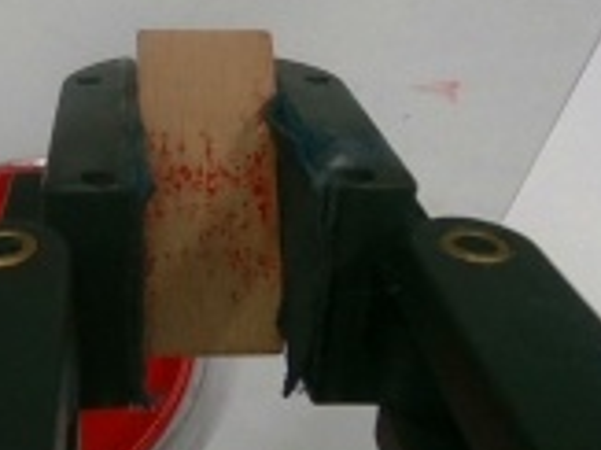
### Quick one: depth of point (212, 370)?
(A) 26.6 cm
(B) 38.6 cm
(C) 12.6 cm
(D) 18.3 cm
D

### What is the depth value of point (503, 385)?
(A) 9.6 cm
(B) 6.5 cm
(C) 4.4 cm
B

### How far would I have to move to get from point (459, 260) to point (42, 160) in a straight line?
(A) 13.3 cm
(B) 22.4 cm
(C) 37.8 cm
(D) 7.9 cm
A

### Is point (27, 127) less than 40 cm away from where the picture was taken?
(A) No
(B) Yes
B

